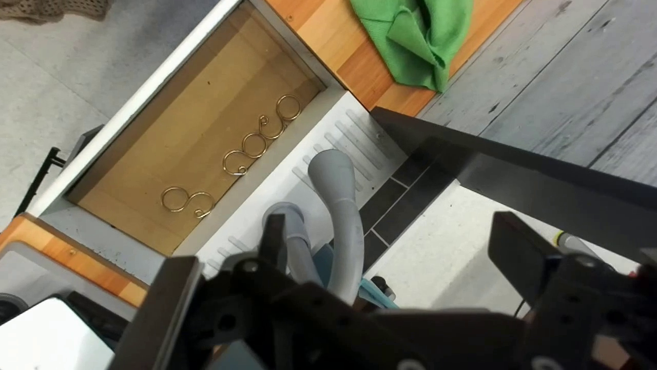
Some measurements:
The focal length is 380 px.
How much distance separates the camera from the surface at <177, 34>?
Answer:
86.1 cm
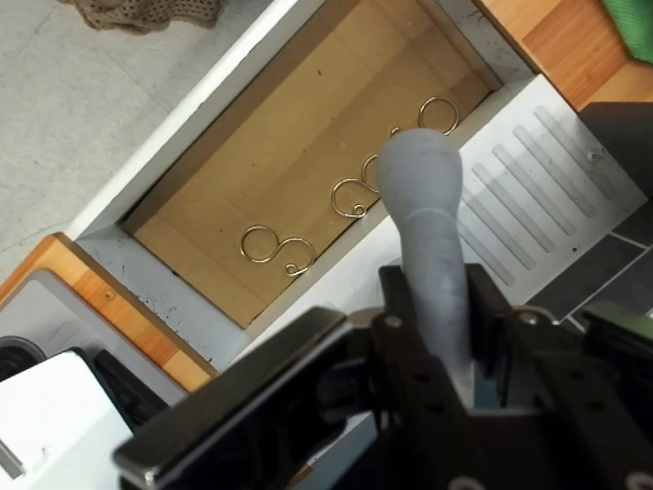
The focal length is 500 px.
How much distance separates the camera from the open drawer seen at <303, 122>?
Answer:
42.9 cm
